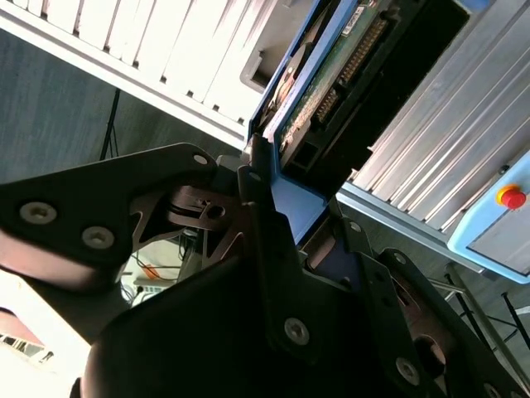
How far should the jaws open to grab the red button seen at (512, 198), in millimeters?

It's about 34 millimeters across.

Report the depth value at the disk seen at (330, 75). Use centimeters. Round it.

12 centimeters, roughly.

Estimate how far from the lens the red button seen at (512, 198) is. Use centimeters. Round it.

Estimated at 47 centimeters.

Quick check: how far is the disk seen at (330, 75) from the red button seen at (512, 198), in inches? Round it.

Best guess: 19 inches.

